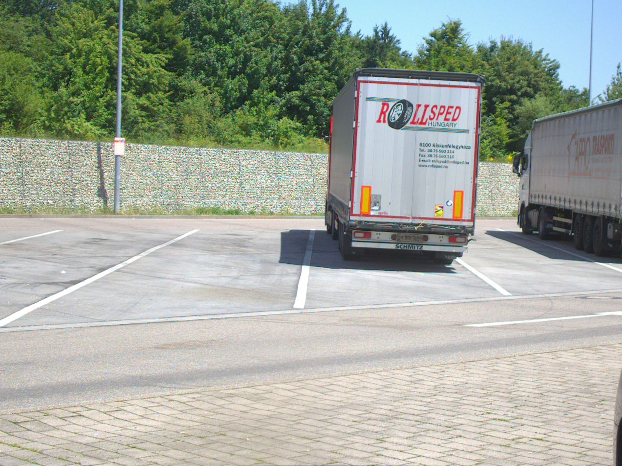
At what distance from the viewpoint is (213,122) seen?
55.1m

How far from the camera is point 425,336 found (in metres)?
15.0

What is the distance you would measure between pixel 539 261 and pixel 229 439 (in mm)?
24507

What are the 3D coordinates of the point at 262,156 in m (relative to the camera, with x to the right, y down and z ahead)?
(-1.94, -3.09, 53.81)

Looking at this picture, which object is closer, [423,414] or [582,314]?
[423,414]

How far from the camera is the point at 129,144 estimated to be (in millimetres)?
47893

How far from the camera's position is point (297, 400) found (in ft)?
30.0

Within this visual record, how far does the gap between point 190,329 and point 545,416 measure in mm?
7478

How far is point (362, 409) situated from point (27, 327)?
25.2 ft

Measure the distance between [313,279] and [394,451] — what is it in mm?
16249

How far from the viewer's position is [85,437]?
7.73 meters

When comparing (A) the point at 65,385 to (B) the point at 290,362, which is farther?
(B) the point at 290,362

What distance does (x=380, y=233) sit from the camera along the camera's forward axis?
88.3ft

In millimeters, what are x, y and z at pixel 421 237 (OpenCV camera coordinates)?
(2247, 100, 26909)

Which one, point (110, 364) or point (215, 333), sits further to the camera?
point (215, 333)

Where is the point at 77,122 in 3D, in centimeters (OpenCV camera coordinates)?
(-879, -412, 5028)

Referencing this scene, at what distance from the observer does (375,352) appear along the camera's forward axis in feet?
43.5

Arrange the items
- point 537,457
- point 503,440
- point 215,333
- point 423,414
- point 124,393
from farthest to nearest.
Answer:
point 215,333 → point 124,393 → point 423,414 → point 503,440 → point 537,457

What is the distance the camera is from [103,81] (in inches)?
2015

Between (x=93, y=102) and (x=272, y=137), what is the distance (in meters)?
8.96

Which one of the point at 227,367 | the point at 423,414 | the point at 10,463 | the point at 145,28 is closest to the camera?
the point at 10,463

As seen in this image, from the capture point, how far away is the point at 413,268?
27.6 meters

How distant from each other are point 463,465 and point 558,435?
4.09 feet
